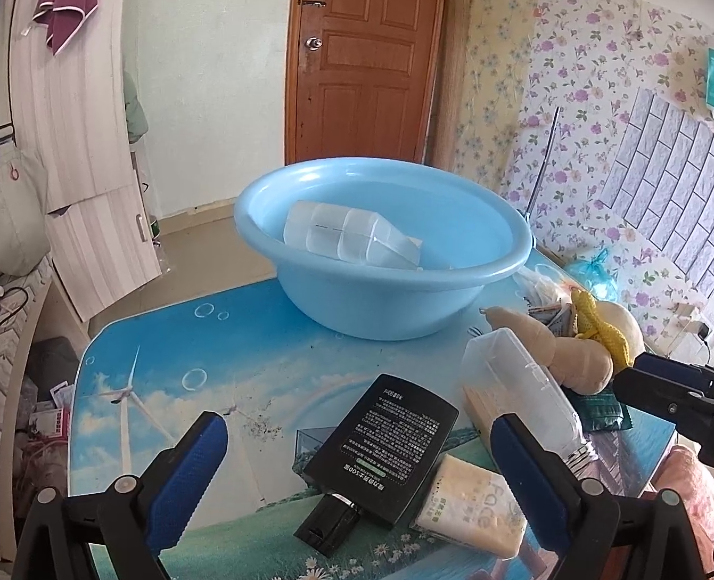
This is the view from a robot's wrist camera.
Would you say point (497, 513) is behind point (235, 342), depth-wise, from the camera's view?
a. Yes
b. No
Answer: b.
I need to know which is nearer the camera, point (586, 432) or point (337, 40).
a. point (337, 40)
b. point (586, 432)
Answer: b.
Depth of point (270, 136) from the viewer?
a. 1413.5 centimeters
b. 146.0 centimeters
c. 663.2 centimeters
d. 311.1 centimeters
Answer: b.
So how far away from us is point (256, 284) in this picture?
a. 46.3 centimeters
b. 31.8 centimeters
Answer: b.
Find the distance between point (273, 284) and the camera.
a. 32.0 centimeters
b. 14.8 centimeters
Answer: a.
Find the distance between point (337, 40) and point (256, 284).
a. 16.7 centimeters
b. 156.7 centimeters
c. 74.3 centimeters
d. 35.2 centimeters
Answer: b.
